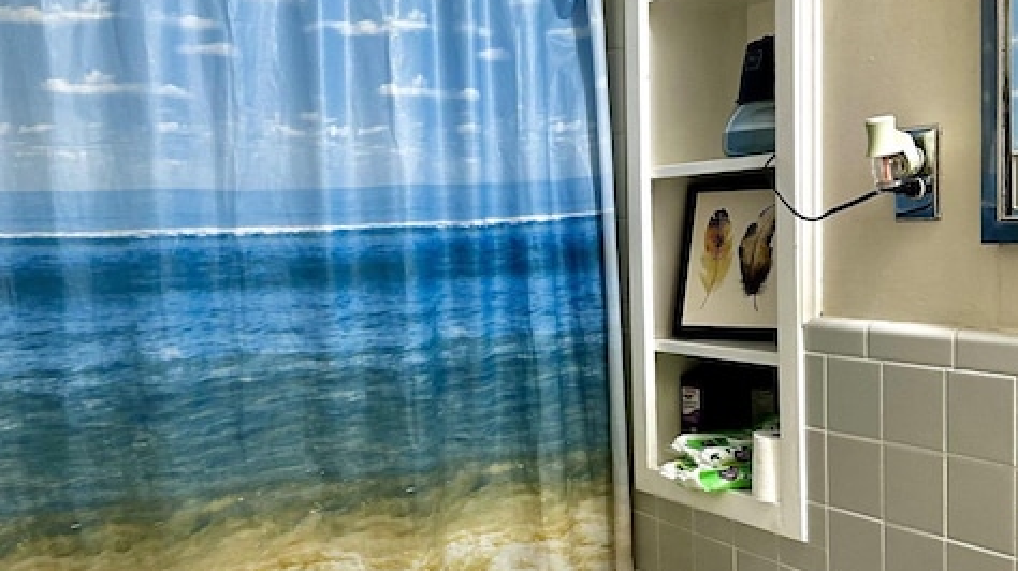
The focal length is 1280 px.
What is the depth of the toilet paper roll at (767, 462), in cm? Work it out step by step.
Opposite edges: (765, 428), (765, 504)
Physical size ≈ 11.0 cm
Apparent size = 504 − 428 = 76 px
Distance = focal length × physical size ÷ apparent size = 1280 × 11.0 ÷ 76 = 185.3 cm
